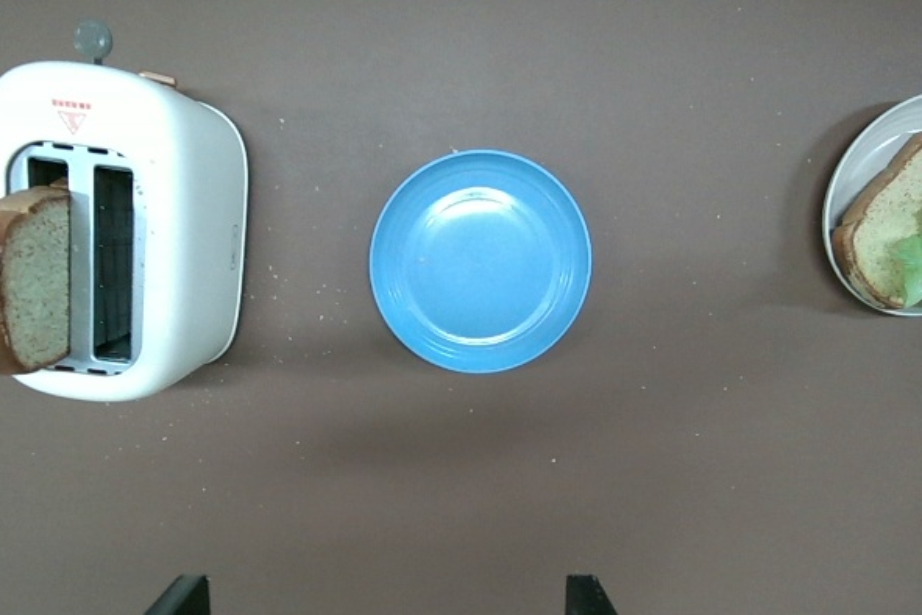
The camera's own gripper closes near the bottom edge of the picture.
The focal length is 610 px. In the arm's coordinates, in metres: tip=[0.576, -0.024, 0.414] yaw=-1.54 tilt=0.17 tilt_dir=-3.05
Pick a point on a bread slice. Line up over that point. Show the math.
Bread slice: at (14, 244)
Going straight down, the gripper lands at: (411, 314)
Offset right in the image ~ -0.217 m
Offset up in the image ~ 0.083 m
Image right, in the arm's axes = (cos(yaw), sin(yaw)) = (cos(-1.54), sin(-1.54)) = (0.031, -1.000)
Image up, in the arm's axes = (-sin(yaw), cos(yaw)) = (1.000, 0.031)
Move = offset right * image right + offset up * image up = -0.217 * (0.031, -1.000) + 0.083 * (1.000, 0.031) = (0.076, 0.220) m
Goal = tip + move = (0.576, -0.024) + (0.076, 0.220) = (0.652, 0.196) m
Length of the move = sqrt(0.076**2 + 0.220**2) = 0.233 m
Lined up to begin with (within 0.02 m)? 0.233 >= 0.02, so no
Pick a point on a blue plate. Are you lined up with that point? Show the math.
Blue plate: at (479, 247)
Going straight down, the gripper lands at: (411, 314)
Offset right in the image ~ 0.064 m
Offset up in the image ~ 0.060 m
Image right, in the arm's axes = (cos(yaw), sin(yaw)) = (cos(-1.54), sin(-1.54)) = (0.031, -1.000)
Image up, in the arm's axes = (-sin(yaw), cos(yaw)) = (1.000, 0.031)
Move = offset right * image right + offset up * image up = 0.064 * (0.031, -1.000) + 0.060 * (1.000, 0.031) = (0.062, -0.062) m
Goal = tip + move = (0.576, -0.024) + (0.062, -0.062) = (0.638, -0.086) m
Length of the move = sqrt(0.062**2 + (-0.062)**2) = 0.088 m
Lined up (within 0.02 m)? 0.088 >= 0.02, so no
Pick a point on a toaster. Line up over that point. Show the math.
Toaster: at (150, 161)
Going straight down, the gripper lands at: (411, 314)
Offset right in the image ~ -0.162 m
Offset up in the image ~ 0.130 m
Image right, in the arm's axes = (cos(yaw), sin(yaw)) = (cos(-1.54), sin(-1.54)) = (0.031, -1.000)
Image up, in the arm's axes = (-sin(yaw), cos(yaw)) = (1.000, 0.031)
Move = offset right * image right + offset up * image up = -0.162 * (0.031, -1.000) + 0.130 * (1.000, 0.031) = (0.125, 0.166) m
Goal = tip + move = (0.576, -0.024) + (0.125, 0.166) = (0.701, 0.142) m
Length of the move = sqrt(0.125**2 + 0.166**2) = 0.208 m
Lined up to begin with (within 0.02 m)? 0.208 >= 0.02, so no
